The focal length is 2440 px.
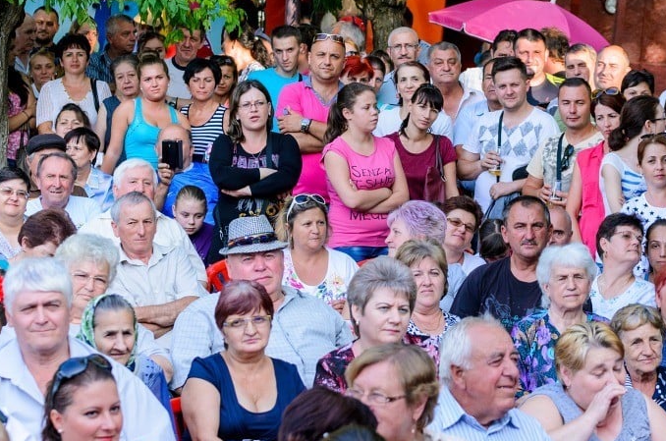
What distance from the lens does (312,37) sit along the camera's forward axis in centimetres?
1940

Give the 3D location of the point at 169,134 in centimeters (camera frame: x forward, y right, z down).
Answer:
(1602, -107, -57)

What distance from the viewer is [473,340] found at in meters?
9.38

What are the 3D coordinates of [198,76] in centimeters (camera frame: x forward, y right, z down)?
(1673, -92, -99)

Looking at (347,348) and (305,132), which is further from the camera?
(305,132)

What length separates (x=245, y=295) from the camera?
34.2 feet

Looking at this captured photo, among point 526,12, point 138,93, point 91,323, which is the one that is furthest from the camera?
point 526,12

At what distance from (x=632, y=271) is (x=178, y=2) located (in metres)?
3.99

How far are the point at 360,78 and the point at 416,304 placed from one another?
6.46 m

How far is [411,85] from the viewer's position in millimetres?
16689

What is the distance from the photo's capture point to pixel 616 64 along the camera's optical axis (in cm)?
1785

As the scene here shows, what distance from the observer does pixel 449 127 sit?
17361 millimetres

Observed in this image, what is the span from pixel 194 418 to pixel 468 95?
796 centimetres

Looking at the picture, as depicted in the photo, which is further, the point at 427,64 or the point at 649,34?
the point at 649,34

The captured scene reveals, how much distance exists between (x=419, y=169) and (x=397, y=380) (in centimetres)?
719

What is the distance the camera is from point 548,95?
18.1m

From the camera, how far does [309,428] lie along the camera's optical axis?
7.70m

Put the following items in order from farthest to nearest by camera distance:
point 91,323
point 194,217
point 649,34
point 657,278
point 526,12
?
point 649,34 > point 526,12 > point 194,217 > point 657,278 > point 91,323

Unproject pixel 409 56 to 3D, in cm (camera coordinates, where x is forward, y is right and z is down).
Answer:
(1884, 59, -126)

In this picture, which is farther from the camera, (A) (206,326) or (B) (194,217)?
(B) (194,217)

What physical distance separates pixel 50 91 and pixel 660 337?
26.2 ft

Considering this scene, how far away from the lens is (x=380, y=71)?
19180 millimetres

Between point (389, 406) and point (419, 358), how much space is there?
0.29 m
